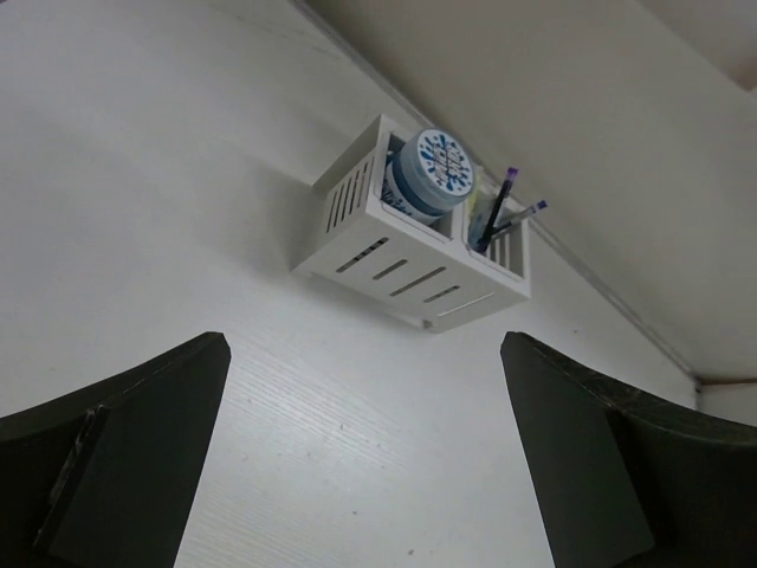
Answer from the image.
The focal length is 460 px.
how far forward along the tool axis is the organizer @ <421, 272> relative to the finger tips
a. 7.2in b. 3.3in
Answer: a
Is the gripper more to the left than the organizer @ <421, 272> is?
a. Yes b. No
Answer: a
